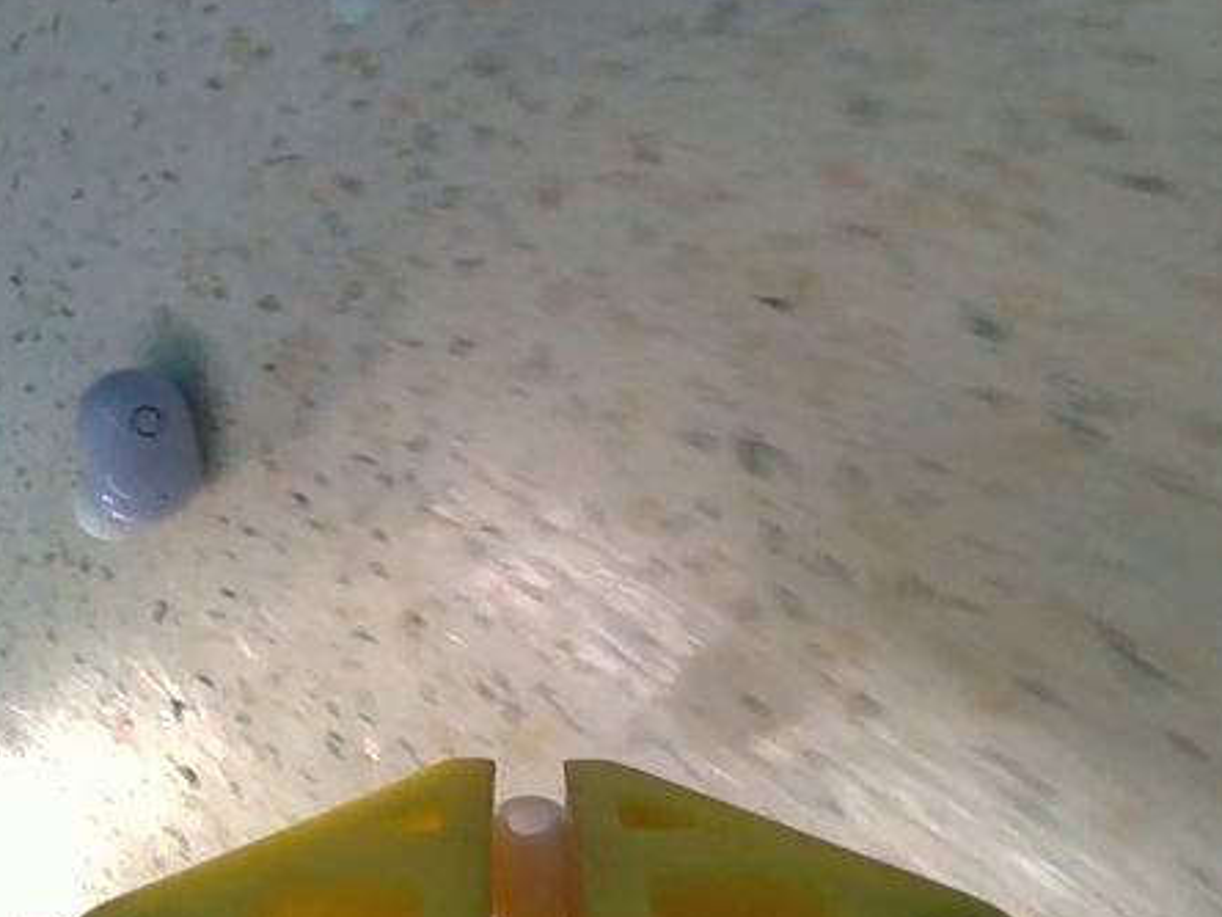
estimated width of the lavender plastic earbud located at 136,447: 0.6 inches
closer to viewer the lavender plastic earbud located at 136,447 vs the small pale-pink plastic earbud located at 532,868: the small pale-pink plastic earbud
